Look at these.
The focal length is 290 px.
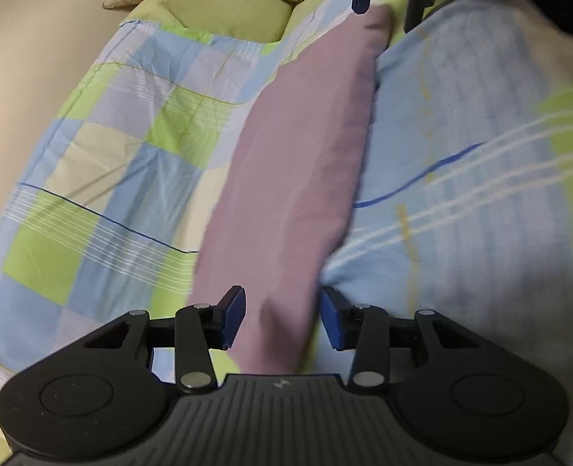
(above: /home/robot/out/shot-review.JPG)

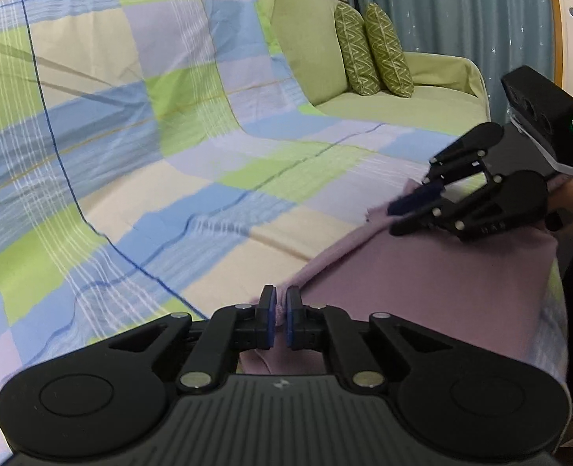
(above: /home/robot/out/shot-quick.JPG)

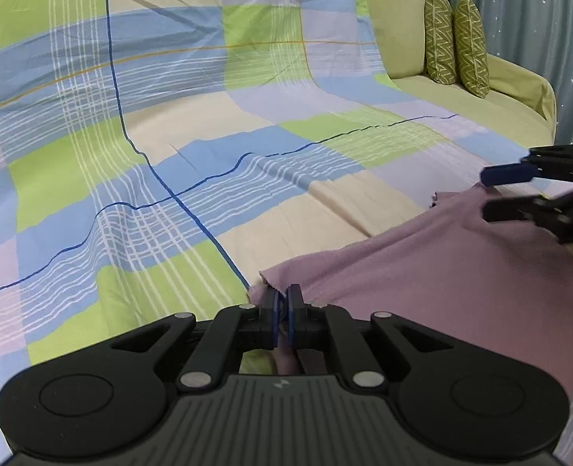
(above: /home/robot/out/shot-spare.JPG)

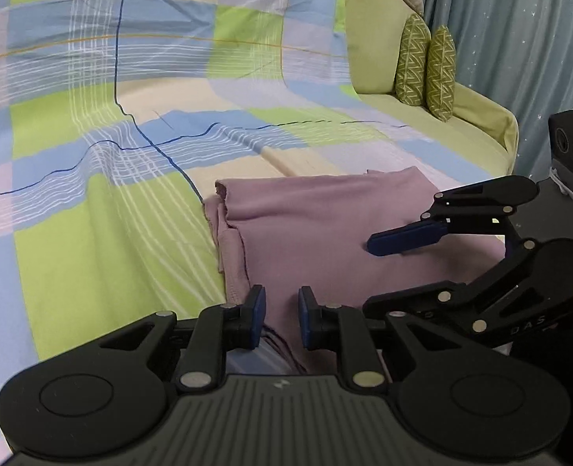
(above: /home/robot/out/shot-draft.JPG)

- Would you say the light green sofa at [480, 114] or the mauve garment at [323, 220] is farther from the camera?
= light green sofa
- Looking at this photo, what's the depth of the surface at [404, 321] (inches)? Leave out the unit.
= 3
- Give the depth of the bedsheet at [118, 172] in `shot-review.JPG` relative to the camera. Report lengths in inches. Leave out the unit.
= 19
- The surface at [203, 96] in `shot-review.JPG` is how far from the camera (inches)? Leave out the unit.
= 23
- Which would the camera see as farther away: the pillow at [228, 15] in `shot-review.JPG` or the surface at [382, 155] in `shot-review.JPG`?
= pillow at [228, 15] in `shot-review.JPG`
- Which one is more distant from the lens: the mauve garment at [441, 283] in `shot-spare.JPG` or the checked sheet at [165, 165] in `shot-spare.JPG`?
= checked sheet
